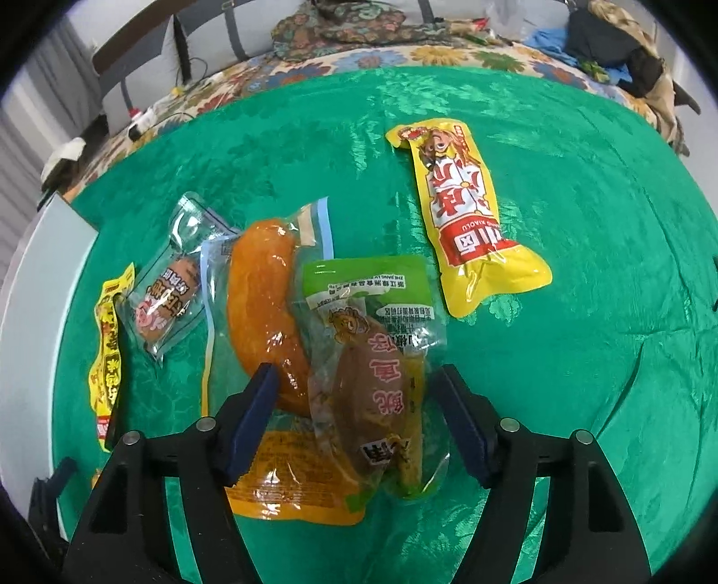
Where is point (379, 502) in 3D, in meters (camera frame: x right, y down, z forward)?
(0.011, 0.089, 0.097)

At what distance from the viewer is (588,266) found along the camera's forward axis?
121 millimetres

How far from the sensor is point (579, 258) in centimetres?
12.4

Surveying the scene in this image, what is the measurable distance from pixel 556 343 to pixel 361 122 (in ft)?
0.723

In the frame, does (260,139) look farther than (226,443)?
Yes

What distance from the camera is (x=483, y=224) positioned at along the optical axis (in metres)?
0.122

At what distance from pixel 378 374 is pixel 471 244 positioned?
73mm

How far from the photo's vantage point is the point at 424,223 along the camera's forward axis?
0.494ft

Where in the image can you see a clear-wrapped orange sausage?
[265,310]

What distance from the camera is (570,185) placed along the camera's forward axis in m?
0.146

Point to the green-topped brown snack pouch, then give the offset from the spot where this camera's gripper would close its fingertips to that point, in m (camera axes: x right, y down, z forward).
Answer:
(373,360), offset (0.005, -0.014, -0.028)

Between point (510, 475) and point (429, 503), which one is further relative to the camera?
point (429, 503)

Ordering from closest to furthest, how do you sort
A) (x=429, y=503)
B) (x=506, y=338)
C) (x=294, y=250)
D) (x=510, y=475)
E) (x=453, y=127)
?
(x=510, y=475), (x=429, y=503), (x=506, y=338), (x=294, y=250), (x=453, y=127)

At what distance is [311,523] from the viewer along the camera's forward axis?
9.7 centimetres

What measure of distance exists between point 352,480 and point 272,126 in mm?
296

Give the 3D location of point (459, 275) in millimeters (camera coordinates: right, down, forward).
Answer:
(48, -11, 122)

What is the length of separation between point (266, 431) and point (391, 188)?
0.155 m

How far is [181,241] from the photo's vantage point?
15.6 cm

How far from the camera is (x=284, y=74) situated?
499 millimetres
